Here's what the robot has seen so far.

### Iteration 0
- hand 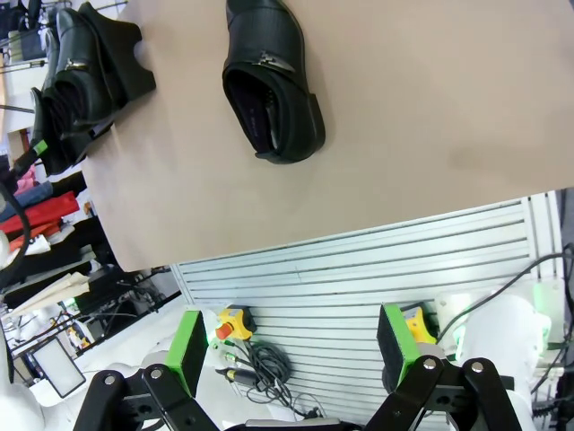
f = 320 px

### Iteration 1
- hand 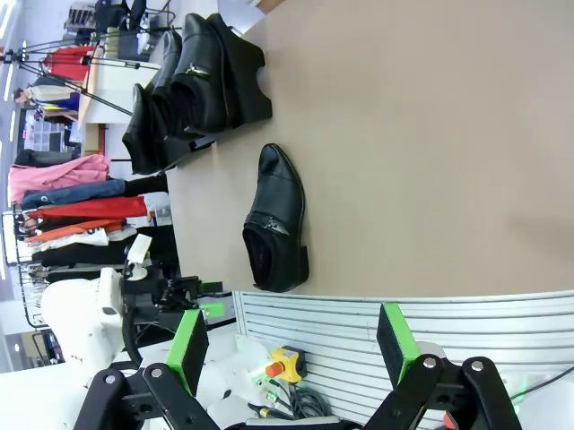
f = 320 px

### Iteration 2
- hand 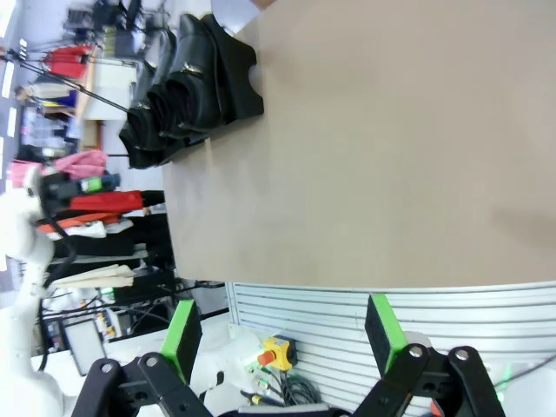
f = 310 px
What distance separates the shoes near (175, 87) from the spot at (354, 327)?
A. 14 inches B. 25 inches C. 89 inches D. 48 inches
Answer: B. 25 inches
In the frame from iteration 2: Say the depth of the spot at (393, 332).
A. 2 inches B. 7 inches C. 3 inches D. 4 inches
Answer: D. 4 inches
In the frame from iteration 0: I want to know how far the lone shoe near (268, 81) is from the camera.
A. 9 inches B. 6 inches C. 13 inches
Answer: C. 13 inches
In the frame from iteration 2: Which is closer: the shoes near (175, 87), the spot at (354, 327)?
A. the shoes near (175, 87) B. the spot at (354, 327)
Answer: A. the shoes near (175, 87)
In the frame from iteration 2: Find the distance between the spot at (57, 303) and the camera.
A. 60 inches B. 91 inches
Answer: B. 91 inches
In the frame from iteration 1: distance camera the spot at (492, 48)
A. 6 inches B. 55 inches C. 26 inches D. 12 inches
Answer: D. 12 inches
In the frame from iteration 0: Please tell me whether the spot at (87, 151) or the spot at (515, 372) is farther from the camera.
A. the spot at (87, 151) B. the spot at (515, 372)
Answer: A. the spot at (87, 151)
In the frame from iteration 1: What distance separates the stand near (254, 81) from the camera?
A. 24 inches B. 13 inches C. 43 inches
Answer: A. 24 inches
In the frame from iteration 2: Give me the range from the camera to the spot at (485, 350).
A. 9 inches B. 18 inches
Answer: B. 18 inches
